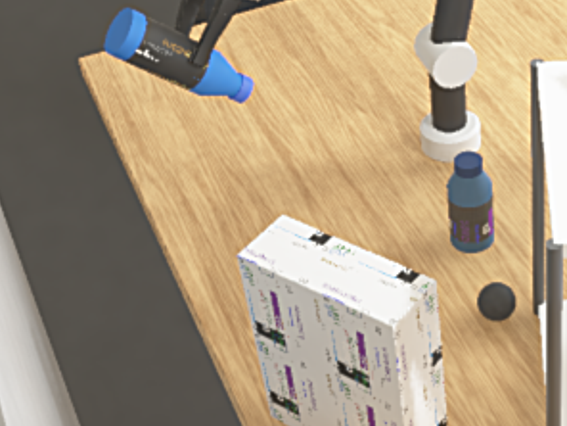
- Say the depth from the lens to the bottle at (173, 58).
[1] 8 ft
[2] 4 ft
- [2] 4 ft
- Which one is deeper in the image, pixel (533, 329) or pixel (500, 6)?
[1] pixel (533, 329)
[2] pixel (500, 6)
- [2] pixel (500, 6)
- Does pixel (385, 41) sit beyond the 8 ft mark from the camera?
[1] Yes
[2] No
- [2] No
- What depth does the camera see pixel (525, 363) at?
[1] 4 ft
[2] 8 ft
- [1] 4 ft
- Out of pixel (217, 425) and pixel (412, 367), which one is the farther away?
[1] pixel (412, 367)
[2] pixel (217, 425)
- [2] pixel (217, 425)
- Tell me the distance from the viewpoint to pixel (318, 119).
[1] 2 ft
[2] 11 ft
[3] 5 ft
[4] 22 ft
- [3] 5 ft
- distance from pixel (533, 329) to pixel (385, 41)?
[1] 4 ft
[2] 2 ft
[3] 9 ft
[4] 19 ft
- [2] 2 ft
